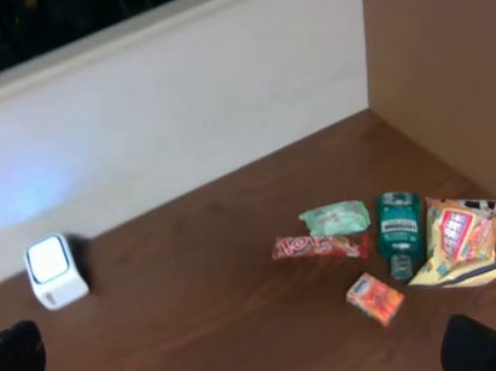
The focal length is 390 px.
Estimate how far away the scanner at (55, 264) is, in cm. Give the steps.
True size ~ 14.4 cm
Endpoints: (54, 235), (59, 308)
Size in the image = sqrt((59 - 54)**2 + (308 - 235)**2) = 73 px
Distance from the camera = focal length * true size / size in the image = 390 * 14.4 / 73 = 76.9 cm
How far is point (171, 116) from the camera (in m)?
0.768
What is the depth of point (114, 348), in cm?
69.0
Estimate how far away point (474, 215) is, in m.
0.597
